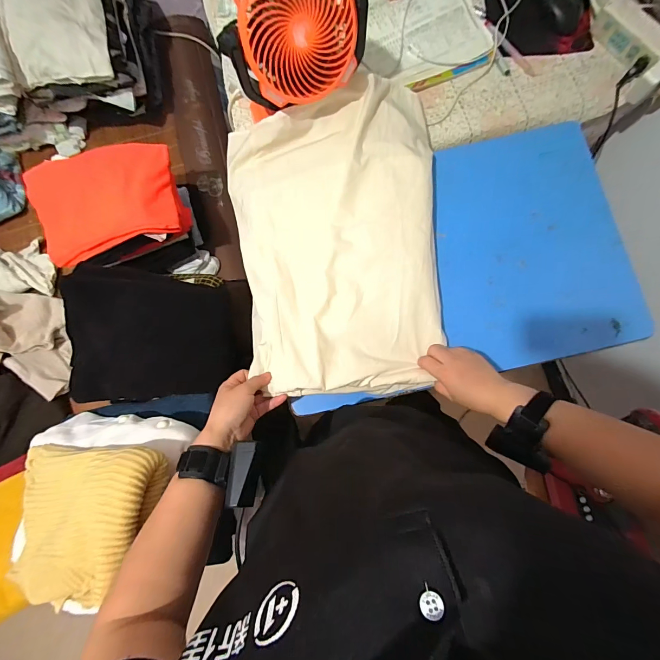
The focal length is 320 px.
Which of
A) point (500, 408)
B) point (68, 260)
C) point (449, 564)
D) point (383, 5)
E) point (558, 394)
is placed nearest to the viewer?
point (449, 564)

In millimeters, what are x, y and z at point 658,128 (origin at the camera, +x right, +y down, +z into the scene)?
(698, -428, 682)

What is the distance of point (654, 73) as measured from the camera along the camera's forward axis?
55.8cm

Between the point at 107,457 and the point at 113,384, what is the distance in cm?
17.8

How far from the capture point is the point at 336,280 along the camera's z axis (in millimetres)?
496

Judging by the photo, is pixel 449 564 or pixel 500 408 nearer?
pixel 449 564

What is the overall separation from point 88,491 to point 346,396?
0.355 meters

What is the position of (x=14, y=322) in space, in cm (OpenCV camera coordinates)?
(-85.6, -2.0, 87.2)

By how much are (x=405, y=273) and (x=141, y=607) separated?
1.562 feet

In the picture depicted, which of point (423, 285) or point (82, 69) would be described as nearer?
point (423, 285)

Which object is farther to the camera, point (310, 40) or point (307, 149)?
point (307, 149)

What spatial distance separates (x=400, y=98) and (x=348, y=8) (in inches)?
6.68

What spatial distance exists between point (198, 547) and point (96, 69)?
41.31 inches

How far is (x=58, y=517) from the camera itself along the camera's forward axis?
42.4cm

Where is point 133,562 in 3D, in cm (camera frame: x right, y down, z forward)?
(-18.7, 22.1, 30.4)

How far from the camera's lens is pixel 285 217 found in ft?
1.775

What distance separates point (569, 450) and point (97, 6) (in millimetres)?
1320

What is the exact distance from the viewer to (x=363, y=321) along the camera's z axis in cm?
49.0

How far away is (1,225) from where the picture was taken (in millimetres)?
981

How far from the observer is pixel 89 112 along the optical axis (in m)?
0.942

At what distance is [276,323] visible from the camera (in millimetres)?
495

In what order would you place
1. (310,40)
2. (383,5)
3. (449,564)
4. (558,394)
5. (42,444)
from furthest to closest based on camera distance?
(558,394)
(383,5)
(42,444)
(310,40)
(449,564)

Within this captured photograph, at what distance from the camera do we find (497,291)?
542mm
